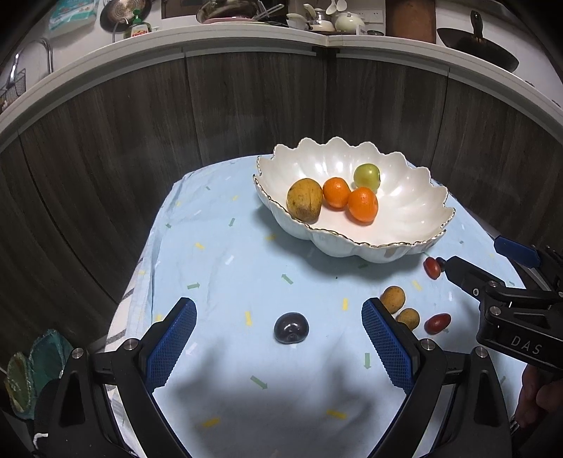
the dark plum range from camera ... 16.7 centimeters
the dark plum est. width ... 3.0 centimeters
